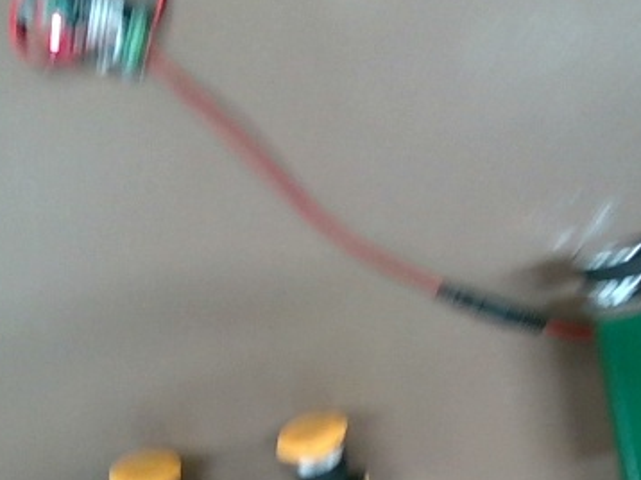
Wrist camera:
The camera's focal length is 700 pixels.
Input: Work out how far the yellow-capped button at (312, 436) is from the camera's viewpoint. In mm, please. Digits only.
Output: 373
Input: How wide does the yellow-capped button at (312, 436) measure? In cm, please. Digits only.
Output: 3.7
